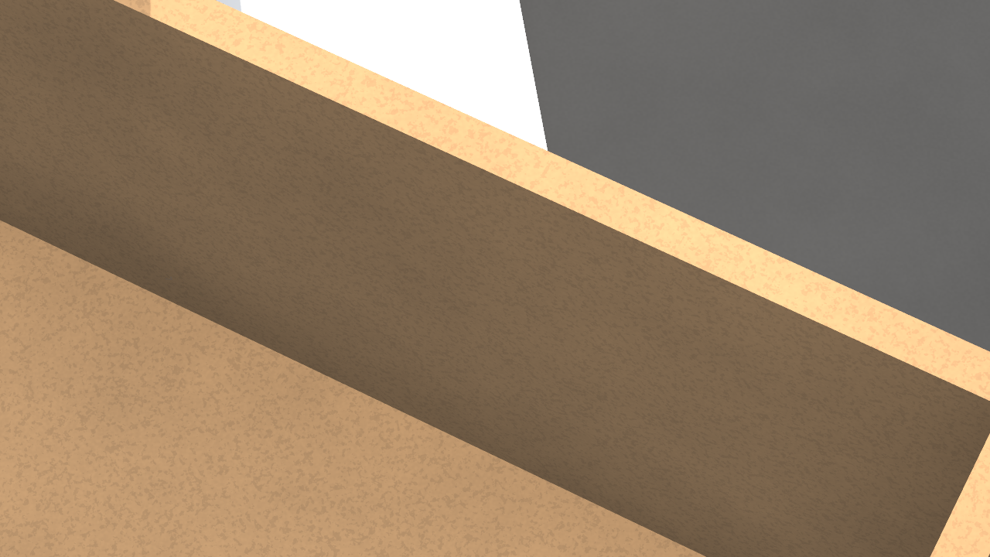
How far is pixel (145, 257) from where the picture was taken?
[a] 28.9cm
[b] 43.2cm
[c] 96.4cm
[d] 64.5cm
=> d
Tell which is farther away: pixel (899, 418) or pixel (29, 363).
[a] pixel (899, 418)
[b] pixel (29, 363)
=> b
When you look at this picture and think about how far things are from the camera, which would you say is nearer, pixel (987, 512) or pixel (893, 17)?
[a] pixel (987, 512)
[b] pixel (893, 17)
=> a
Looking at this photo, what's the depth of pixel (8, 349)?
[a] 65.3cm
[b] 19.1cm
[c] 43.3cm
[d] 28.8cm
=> a
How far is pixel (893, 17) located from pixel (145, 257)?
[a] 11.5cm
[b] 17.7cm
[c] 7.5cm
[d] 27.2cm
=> b
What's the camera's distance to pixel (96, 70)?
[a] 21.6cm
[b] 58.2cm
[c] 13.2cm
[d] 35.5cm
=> b
